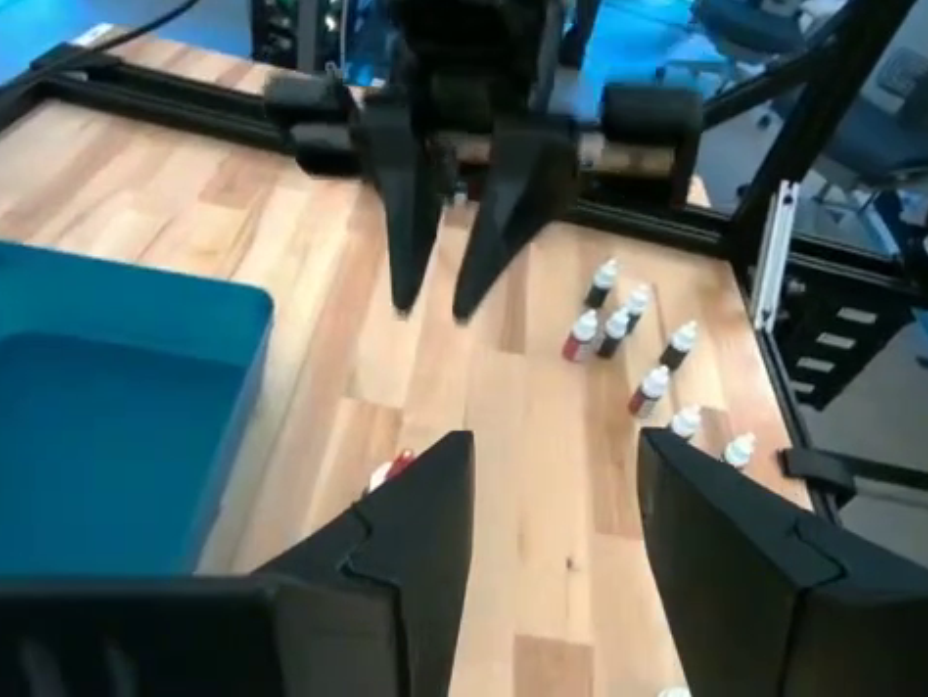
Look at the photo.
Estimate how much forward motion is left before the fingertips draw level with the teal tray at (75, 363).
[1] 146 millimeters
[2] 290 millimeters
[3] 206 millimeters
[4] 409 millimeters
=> 2
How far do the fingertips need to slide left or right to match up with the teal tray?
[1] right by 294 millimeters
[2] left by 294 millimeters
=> 2
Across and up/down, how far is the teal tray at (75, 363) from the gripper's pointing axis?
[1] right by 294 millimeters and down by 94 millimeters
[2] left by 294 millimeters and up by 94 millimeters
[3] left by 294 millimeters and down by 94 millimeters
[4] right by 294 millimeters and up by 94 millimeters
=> 3
